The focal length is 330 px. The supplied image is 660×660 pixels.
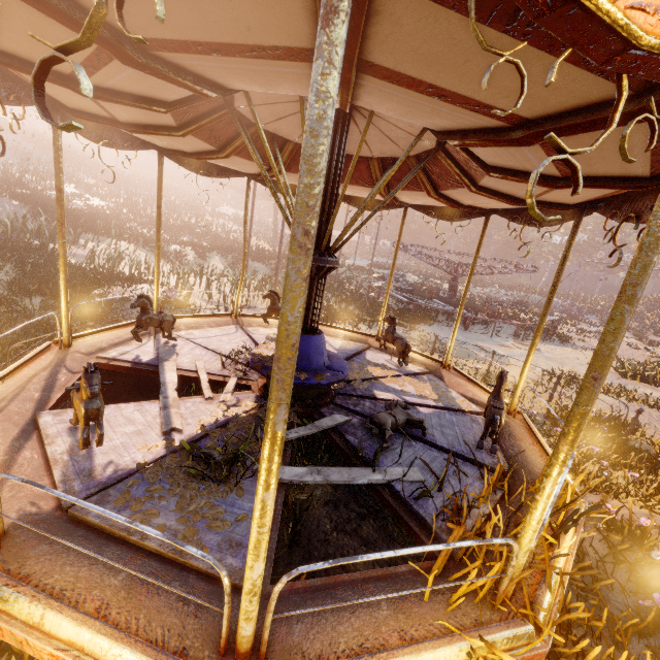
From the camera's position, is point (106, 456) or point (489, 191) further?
point (489, 191)

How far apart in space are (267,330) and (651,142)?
24.4 ft

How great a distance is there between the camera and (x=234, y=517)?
9.57 ft

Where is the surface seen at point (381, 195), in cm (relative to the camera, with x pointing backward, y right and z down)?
(-656, 102, -268)

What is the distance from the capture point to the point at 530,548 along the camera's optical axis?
2338 mm

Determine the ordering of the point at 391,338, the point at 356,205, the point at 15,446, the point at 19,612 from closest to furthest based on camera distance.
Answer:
the point at 19,612, the point at 15,446, the point at 391,338, the point at 356,205

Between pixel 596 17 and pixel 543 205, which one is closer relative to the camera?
pixel 596 17

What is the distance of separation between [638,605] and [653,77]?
538 cm

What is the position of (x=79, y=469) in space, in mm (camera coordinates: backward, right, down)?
(-3105, -2353, 1315)

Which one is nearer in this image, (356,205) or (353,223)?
(353,223)

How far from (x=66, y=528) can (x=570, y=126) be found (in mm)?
4574

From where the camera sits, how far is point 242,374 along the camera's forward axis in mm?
5547

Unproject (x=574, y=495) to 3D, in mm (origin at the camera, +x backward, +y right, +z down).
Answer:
(-3748, 2782, 1880)

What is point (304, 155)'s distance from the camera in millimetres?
1189

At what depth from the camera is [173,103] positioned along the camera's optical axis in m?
3.43

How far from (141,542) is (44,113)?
2.80m

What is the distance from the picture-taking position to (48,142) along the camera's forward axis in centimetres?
4284

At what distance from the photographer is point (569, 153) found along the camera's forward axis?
1.29 meters

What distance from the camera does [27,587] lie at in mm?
1993

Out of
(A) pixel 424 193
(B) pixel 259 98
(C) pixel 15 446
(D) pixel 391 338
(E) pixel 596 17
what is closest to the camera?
(E) pixel 596 17

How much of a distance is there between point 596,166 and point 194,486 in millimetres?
4677

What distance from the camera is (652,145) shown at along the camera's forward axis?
1389 mm

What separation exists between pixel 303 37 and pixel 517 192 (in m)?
3.70
